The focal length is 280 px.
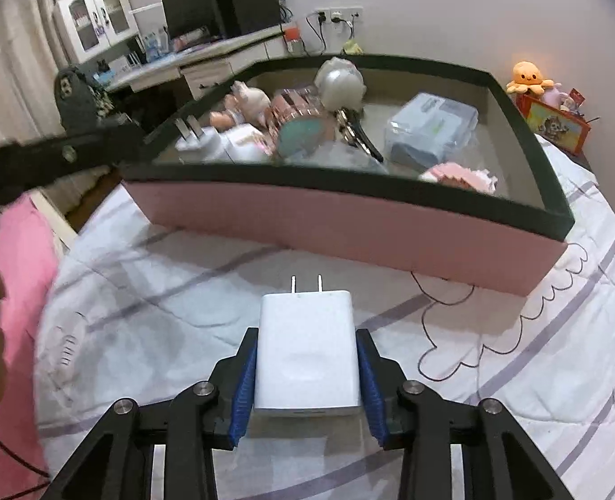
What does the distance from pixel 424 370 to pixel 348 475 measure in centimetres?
5.8

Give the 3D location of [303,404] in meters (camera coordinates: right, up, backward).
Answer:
(-0.001, -0.053, -0.086)

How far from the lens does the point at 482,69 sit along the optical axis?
2.756ft

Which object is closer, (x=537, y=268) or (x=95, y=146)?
(x=95, y=146)

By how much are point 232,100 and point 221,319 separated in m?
0.209

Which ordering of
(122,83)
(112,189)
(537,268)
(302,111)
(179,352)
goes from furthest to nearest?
(112,189) → (122,83) → (302,111) → (179,352) → (537,268)

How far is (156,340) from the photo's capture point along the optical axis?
0.136 meters

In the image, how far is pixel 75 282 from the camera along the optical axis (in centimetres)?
17.7

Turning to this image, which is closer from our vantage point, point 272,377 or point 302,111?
point 272,377

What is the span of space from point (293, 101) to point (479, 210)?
0.521ft

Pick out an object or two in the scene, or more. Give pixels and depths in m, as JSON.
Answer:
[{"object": "white plug charger", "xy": [306, 355], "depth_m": 0.098}]

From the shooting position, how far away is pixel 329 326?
105 mm

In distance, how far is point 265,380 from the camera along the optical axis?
9.2 cm

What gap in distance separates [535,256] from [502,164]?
11.5cm

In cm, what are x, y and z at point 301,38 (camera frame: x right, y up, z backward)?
(-2.8, 110.6, -113.3)

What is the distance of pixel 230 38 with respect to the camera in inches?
37.81

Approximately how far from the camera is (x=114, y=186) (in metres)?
1.764

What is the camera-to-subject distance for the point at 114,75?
1.490m
